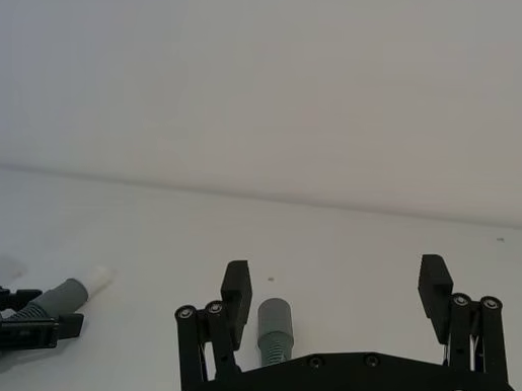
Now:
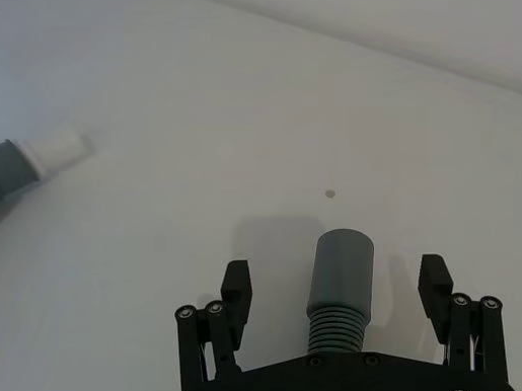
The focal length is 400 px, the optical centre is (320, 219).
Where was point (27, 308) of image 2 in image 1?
[92, 367]
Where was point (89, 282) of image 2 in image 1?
[128, 348]
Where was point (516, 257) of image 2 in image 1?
[375, 293]
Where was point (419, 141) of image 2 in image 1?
[313, 244]
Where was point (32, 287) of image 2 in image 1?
[92, 356]
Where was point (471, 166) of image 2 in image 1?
[345, 252]
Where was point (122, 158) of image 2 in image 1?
[132, 280]
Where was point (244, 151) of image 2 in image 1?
[210, 265]
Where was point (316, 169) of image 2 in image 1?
[255, 268]
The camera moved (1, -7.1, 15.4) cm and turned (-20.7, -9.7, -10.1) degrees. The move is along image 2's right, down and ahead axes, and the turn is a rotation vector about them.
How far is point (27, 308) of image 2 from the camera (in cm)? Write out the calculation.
Same point in image 1: (92, 367)
Lens distortion: small
Corrected for the turn = (92, 367) rotated by (20.7, 9.7, 10.1) degrees = (175, 180)
Parallax in x = 175 - 27 = 148 px
Pixels from centre = 175 - 320 = -145 px
Depth = (focal length * move right - pixels from centre * move ahead) / parallax = (400 * 1 - (-145) * 15.4) / 148 = (400 - (-2233)) / 148 = 2633 / 148 = 17.8 cm
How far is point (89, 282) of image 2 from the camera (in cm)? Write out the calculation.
Same point in image 1: (128, 348)
Lens distortion: small
Corrected for the turn = (128, 348) rotated by (20.7, 9.7, 10.1) degrees = (205, 170)
Parallax in x = 205 - 89 = 116 px
Pixels from centre = 205 - 320 = -115 px
Depth = (focal length * move right - pixels from centre * move ahead) / parallax = (400 * 1 - (-115) * 15.4) / 116 = (400 - (-1771)) / 116 = 2171 / 116 = 18.7 cm
